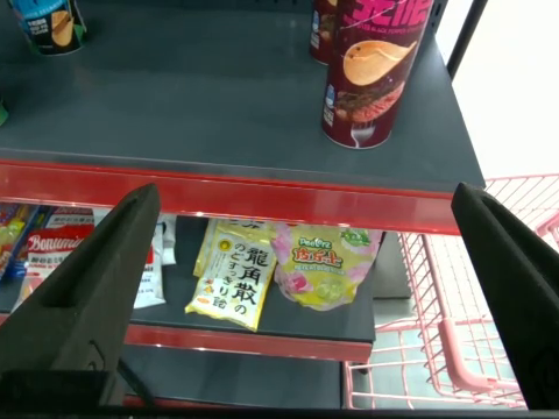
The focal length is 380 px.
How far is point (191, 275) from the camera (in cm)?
72.7
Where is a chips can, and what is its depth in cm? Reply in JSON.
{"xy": [49, 18], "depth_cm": 40.2}
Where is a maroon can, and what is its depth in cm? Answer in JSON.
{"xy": [381, 23], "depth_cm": 25.5}
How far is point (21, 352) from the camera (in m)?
0.07
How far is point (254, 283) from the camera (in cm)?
69.8
